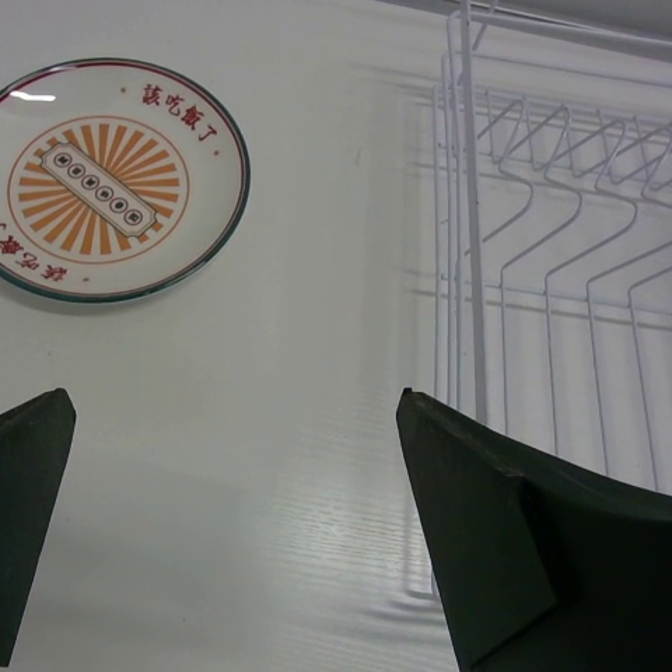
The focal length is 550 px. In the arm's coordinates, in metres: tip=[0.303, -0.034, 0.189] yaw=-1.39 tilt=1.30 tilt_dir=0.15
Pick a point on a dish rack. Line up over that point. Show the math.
Dish rack: at (567, 196)
Where the gripper would land: (211, 502)
Gap right in the image ~ 0.274 m
Gap up in the image ~ 0.233 m
Image right, in the arm's axes = (cos(yaw), sin(yaw)) = (cos(-1.39), sin(-1.39)) = (0.180, -0.984)
Image up, in the arm's axes = (-sin(yaw), cos(yaw)) = (0.984, 0.180)
Move = gap right * image right + gap up * image up = 0.274 * (0.180, -0.984) + 0.233 * (0.984, 0.180) = (0.279, -0.228) m
Goal = tip + move = (0.303, -0.034) + (0.279, -0.228) = (0.582, -0.262) m
Length of the move = sqrt(0.279**2 + (-0.228)**2) = 0.360 m
Lined up before moving (within 0.02 m)? 0.360 >= 0.02, so no
